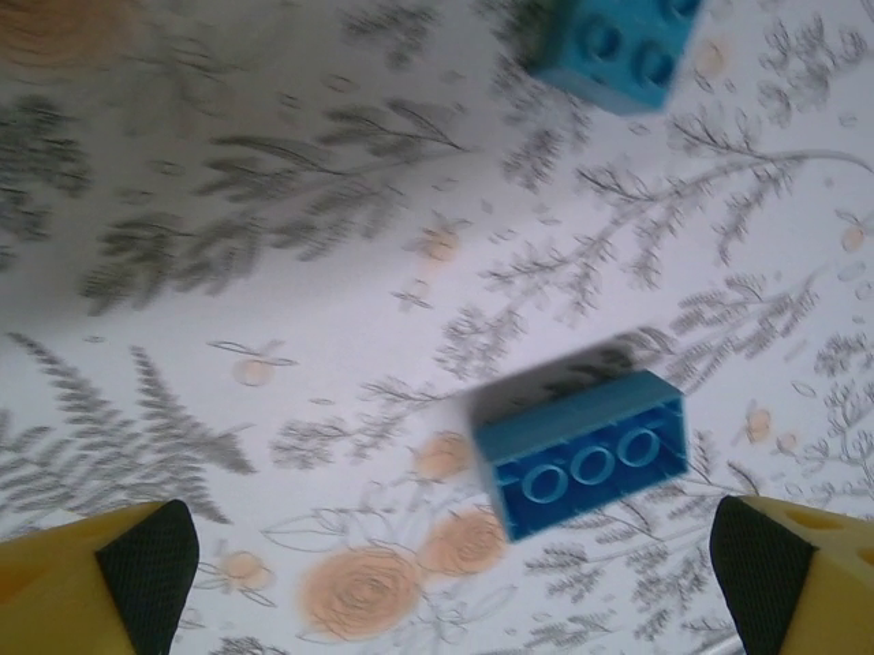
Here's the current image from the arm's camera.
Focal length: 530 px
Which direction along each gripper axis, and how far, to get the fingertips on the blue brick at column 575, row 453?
0.039 meters to the right / 0.034 meters down / 0.061 meters forward

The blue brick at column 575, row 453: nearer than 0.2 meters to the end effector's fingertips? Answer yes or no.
yes

